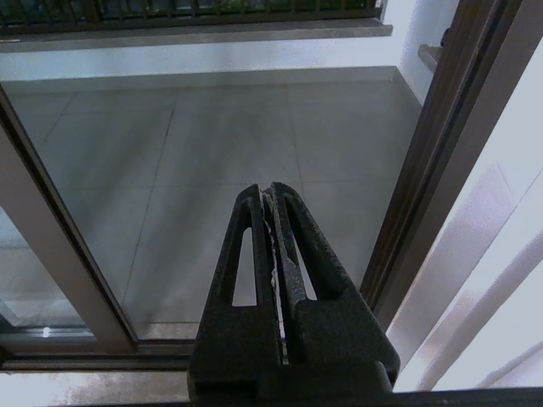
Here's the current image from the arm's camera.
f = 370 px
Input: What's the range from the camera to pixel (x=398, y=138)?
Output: approx. 1.69 metres
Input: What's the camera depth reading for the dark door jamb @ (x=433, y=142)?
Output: approx. 0.51 metres
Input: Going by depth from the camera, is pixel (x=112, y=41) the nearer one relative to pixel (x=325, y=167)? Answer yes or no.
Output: no
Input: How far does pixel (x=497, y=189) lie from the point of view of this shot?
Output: approx. 0.43 metres
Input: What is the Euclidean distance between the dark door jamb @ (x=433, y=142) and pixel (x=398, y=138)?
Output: approx. 1.25 metres
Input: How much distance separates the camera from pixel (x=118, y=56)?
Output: approx. 1.94 metres
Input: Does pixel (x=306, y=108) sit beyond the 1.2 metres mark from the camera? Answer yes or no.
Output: yes
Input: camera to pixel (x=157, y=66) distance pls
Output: approx. 2.00 metres
